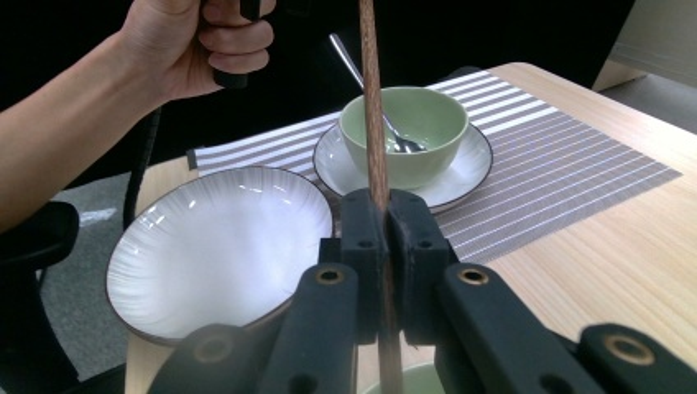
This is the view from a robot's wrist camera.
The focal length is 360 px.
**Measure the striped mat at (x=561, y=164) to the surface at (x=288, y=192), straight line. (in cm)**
about 28.8 cm

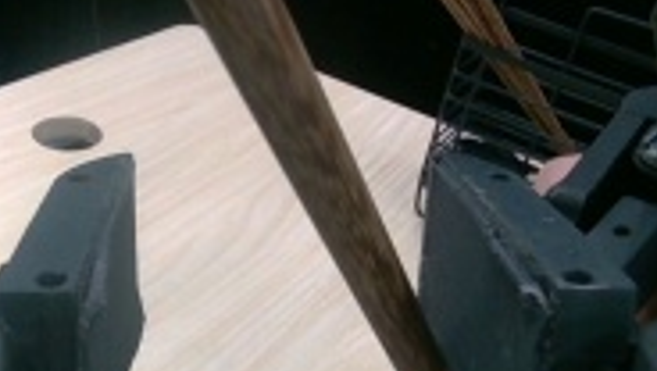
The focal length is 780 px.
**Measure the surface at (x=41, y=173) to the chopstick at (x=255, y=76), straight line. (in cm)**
about 45.0 cm

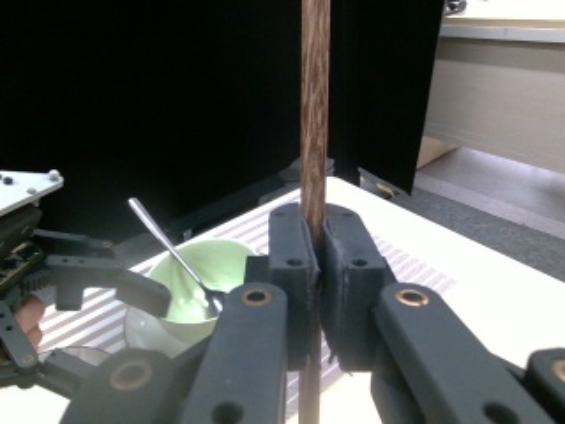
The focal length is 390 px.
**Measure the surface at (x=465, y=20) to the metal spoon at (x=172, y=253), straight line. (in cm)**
about 152.1 cm

